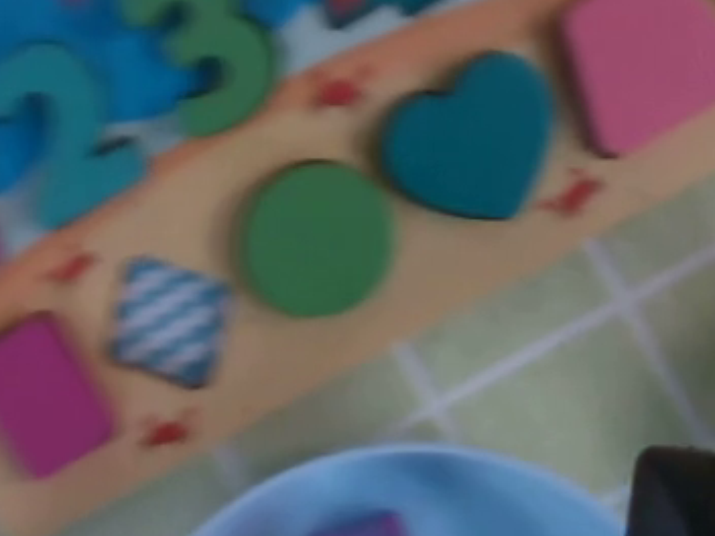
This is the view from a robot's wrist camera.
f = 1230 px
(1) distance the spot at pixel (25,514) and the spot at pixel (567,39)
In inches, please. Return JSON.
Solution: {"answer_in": 6.4}
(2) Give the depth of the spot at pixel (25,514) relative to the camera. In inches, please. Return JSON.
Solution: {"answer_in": 11.2}
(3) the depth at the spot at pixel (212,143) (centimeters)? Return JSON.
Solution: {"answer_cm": 27.4}
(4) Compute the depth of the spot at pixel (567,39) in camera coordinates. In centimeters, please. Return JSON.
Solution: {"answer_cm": 26.6}
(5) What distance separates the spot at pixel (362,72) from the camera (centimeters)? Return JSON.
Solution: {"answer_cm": 27.3}
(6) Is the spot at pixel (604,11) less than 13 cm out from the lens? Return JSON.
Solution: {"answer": false}
